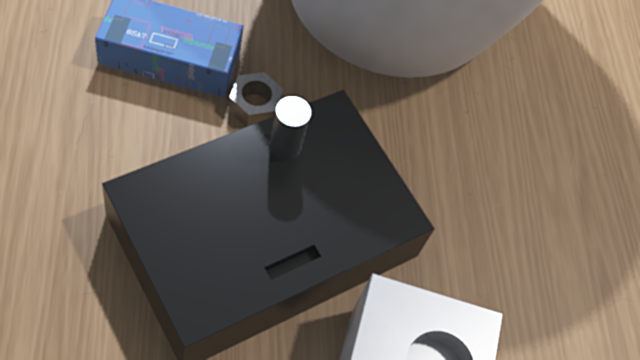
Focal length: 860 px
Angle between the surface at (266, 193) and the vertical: 90°
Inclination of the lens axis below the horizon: 60°
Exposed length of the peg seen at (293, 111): 40mm
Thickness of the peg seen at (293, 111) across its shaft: 20mm
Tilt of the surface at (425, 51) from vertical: 15°
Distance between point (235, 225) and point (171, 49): 141mm
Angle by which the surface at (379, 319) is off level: 0°
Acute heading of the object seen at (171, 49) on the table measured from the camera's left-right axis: 12°
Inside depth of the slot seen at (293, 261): 8mm
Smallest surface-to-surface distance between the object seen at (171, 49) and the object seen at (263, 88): 5mm
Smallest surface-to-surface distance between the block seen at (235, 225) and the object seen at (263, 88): 16mm
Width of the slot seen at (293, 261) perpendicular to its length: 9mm
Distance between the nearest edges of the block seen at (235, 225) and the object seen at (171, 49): 49mm
